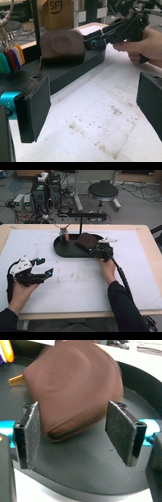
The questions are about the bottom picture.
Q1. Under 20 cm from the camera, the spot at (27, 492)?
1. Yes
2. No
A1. 1

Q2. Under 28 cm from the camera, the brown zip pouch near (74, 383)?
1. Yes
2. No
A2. 1

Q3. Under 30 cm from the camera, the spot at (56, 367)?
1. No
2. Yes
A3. 2

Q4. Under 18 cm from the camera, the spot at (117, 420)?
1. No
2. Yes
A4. 2

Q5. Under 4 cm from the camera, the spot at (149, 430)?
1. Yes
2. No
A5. 2

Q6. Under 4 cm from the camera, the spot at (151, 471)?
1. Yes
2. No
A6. 2

